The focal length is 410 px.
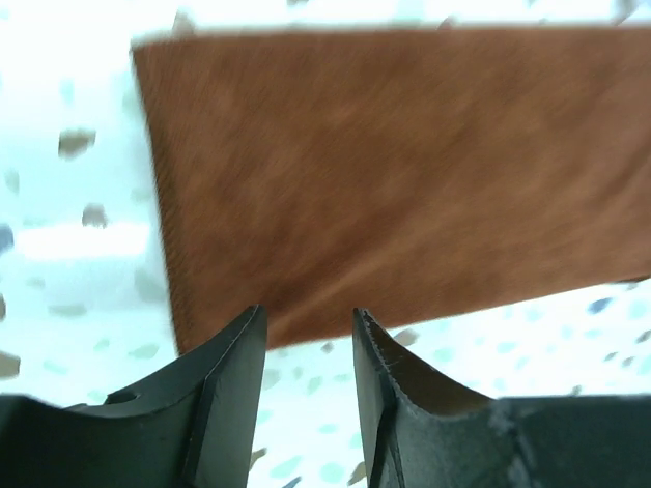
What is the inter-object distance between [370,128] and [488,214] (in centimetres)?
8.4

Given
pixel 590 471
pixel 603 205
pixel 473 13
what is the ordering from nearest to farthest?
1. pixel 590 471
2. pixel 473 13
3. pixel 603 205

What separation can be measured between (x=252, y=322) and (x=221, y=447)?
1.71 inches

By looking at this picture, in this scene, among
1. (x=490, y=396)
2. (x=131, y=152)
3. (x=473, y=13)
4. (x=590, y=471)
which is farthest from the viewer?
(x=490, y=396)

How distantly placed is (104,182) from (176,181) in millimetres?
31

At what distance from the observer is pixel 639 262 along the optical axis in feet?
0.84

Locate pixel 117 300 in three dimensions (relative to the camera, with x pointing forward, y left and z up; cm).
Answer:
(18.8, 9.7, -2.7)

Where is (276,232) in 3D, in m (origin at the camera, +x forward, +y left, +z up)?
(0.192, 0.023, 0.005)

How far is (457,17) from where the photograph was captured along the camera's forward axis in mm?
193

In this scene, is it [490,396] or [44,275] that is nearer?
[44,275]

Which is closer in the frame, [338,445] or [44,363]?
[44,363]

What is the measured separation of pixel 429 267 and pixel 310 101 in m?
0.11

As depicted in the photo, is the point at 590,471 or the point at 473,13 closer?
the point at 590,471

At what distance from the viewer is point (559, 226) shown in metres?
0.23

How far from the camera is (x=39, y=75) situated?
0.512ft

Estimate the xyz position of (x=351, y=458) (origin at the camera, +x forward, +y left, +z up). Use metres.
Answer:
(0.253, -0.017, -0.136)

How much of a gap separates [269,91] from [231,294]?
94 millimetres

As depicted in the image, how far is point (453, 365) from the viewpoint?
254 mm

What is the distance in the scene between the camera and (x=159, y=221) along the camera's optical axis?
0.18 m

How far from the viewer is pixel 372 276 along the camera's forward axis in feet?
0.69

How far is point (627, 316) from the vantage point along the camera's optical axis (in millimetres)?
285

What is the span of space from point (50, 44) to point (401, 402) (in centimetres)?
17.9

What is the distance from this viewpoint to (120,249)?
0.18 meters
